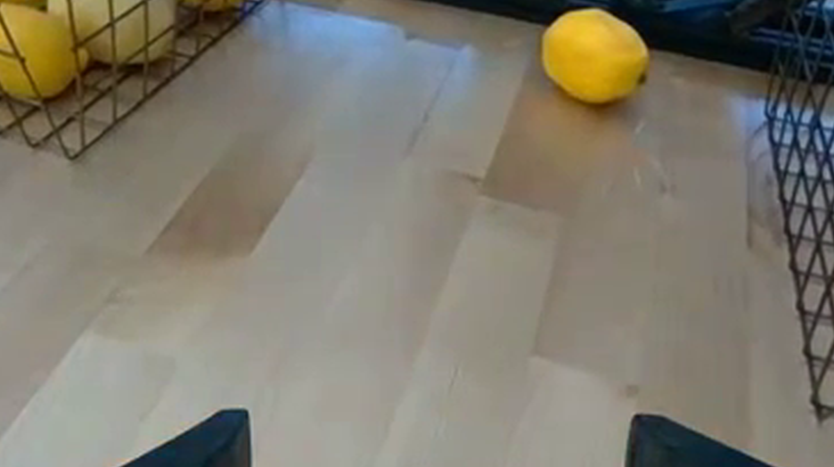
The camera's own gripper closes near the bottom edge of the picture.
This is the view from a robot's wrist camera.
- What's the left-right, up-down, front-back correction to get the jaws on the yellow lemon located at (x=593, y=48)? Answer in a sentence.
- For the tool tip to get to the yellow lemon located at (x=593, y=48), move it 4.8 inches right, 2.5 inches up and 14.2 inches forward.
